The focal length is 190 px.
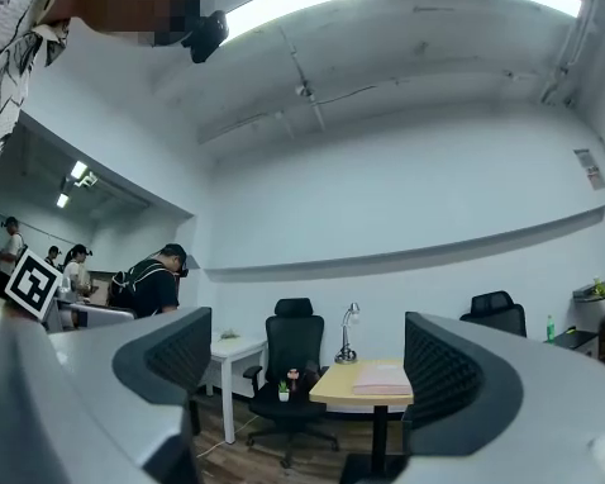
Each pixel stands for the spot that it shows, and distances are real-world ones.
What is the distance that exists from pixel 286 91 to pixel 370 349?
8.907 feet

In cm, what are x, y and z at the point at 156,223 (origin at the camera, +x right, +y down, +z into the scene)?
(-263.3, -27.8, 295.2)

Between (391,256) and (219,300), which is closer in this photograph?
(391,256)

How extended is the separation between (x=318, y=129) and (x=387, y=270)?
1.801 metres

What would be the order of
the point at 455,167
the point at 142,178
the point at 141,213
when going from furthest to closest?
the point at 141,213, the point at 142,178, the point at 455,167

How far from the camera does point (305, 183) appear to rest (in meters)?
1.963

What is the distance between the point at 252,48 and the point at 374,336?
2.896m

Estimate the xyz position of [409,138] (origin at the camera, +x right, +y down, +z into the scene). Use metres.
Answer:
(1.125, -1.059, 1.665)

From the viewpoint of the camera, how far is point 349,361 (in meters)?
1.100

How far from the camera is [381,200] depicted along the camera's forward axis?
1.629 metres

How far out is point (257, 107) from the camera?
1.917 m

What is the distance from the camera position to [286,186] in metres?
2.037

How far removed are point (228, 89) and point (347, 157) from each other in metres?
1.587

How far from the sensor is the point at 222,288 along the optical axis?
217.1 cm

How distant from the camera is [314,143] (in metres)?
2.069

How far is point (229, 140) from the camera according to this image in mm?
2272

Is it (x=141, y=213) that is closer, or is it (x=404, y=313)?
(x=404, y=313)

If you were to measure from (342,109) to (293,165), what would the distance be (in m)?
0.873

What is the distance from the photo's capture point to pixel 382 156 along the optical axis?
1728mm

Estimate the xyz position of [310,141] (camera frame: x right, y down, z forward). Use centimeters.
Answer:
(9.8, -120.4, 209.8)

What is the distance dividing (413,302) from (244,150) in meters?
2.705

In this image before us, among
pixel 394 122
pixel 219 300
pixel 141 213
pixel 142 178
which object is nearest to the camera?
pixel 142 178
